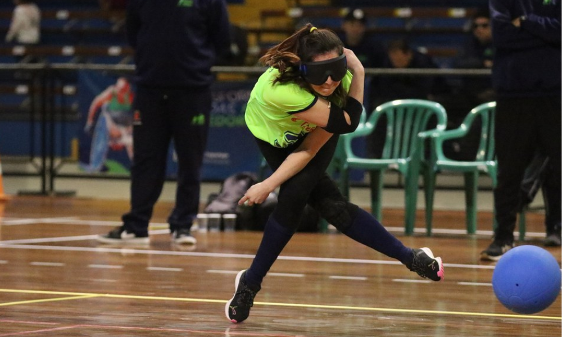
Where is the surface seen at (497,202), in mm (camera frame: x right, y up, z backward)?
(1425, -224, -11204)

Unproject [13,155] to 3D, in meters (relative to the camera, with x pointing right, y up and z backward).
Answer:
(-3.66, 0.18, -23.27)

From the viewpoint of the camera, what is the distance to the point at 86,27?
105 ft

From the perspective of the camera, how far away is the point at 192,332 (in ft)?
22.1

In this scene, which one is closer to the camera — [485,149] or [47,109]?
[485,149]

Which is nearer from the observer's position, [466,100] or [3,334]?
[3,334]

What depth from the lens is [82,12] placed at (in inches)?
1269

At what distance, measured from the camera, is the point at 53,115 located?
2104 centimetres

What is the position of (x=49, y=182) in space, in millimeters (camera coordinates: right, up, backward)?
(-2883, -178, -21177)

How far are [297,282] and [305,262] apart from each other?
1746 mm

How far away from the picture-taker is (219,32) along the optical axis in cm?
1269

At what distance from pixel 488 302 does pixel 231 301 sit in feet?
5.55

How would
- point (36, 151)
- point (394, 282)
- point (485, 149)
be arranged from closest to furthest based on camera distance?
point (394, 282)
point (485, 149)
point (36, 151)

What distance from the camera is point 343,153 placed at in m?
15.0

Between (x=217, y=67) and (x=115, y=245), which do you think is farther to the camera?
(x=217, y=67)

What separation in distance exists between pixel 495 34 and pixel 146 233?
130 inches

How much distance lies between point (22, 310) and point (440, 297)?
2.22m

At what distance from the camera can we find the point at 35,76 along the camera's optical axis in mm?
21820

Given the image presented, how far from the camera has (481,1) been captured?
2939cm

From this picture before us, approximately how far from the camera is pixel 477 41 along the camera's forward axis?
1969cm

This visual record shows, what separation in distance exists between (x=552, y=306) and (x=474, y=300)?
465 millimetres

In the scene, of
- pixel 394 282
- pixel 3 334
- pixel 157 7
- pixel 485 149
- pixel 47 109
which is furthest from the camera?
pixel 47 109

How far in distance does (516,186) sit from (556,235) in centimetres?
188
